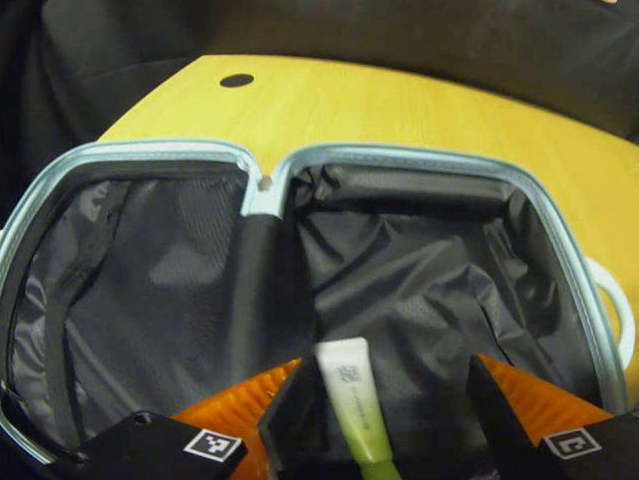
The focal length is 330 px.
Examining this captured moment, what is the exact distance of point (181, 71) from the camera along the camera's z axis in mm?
487

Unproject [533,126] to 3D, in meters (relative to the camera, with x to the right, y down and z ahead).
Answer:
(0.365, -0.233, 0.440)

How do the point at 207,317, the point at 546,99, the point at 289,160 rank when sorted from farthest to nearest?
the point at 546,99 > the point at 289,160 > the point at 207,317

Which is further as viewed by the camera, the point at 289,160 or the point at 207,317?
the point at 289,160

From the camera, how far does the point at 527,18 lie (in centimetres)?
32.4

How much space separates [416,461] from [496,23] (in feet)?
2.117

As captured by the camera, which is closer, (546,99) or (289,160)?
(289,160)

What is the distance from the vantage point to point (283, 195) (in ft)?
0.699

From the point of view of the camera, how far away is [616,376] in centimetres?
12.1

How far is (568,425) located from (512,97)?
2.113 feet

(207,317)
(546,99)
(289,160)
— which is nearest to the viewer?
(207,317)

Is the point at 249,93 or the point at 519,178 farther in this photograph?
the point at 249,93

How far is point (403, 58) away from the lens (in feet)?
1.548

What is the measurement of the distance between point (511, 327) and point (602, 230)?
0.258 m

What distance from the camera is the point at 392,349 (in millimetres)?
206

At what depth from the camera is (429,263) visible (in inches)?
9.65

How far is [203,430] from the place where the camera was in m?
0.076

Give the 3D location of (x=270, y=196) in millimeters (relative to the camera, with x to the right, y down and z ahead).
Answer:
(-33, -32, 207)

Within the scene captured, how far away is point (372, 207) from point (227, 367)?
0.610 feet

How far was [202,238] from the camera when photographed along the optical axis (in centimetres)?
22.0

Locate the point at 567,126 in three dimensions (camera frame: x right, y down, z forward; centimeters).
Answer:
(48.2, -26.6, 46.3)

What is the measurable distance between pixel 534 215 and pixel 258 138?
31.3 cm

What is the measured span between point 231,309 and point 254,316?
1.3 cm
